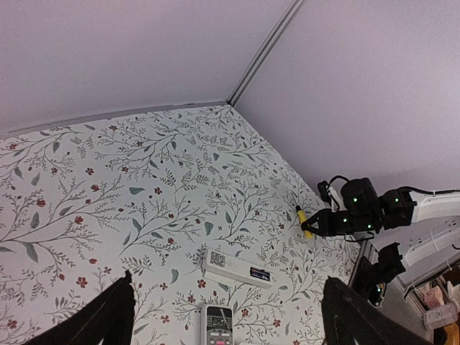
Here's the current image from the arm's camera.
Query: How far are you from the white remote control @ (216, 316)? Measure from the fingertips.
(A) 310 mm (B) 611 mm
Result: A
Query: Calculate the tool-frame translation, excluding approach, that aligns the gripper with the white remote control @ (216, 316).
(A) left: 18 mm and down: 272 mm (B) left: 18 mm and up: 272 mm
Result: A
